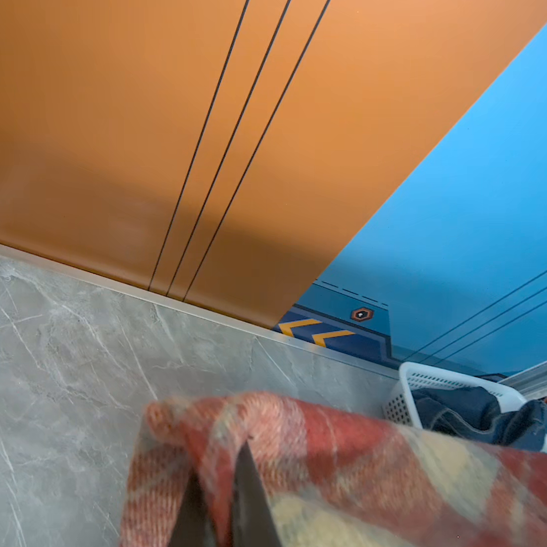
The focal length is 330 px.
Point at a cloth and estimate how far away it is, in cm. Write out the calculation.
Pixel: (494, 426)
Opposite edges: (414, 401), (546, 427)
Span in pixels = sqrt((546 - 414)^2 + (427 - 401)^2) = 135 px
Actual span ≈ 22.3 cm
Distance = focal length * actual span / span in pixels = 330 * 22.3 / 135 = 54.5 cm
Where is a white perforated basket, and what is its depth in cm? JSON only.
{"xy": [415, 374], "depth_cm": 65.0}
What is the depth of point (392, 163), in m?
0.437
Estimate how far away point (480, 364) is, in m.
0.759
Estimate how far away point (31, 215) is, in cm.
55.6
